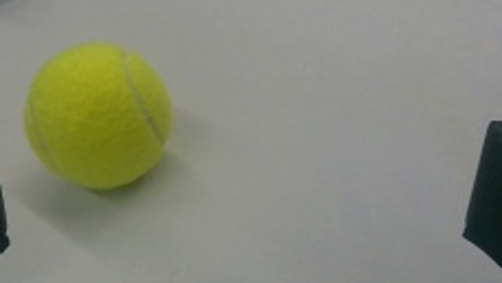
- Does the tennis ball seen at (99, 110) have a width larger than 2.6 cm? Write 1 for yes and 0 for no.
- 1
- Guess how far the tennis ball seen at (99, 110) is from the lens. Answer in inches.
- ~7.6 in.
